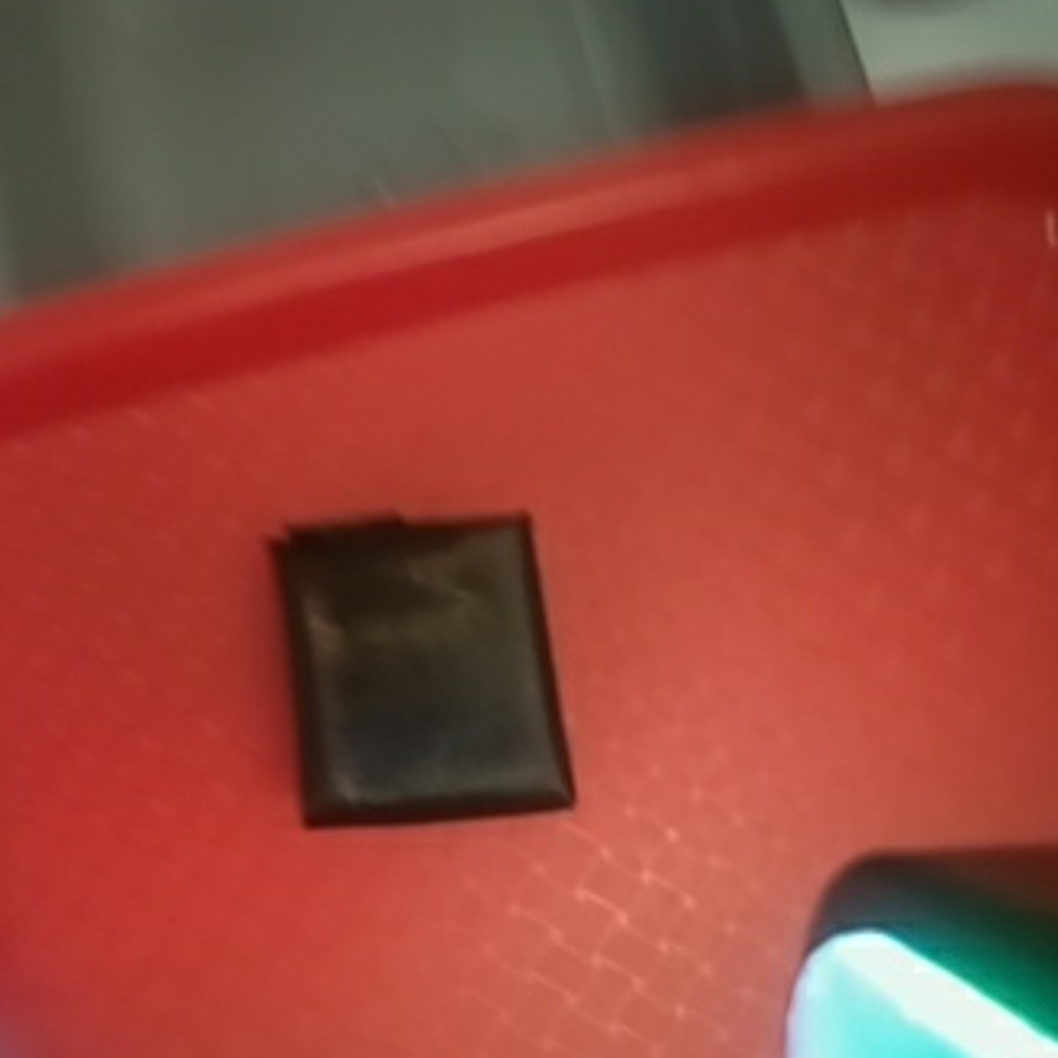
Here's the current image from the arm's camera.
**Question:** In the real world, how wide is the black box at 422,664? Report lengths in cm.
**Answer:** approximately 4.2 cm

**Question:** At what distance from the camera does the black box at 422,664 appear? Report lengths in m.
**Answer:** approximately 0.174 m

